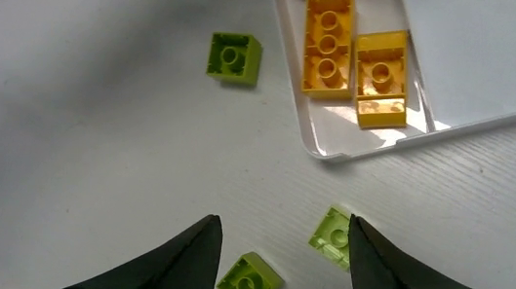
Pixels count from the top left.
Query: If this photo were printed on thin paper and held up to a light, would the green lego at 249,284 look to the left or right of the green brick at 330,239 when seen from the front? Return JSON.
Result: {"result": "left"}
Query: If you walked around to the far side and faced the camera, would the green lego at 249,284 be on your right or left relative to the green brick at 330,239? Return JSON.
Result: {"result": "right"}
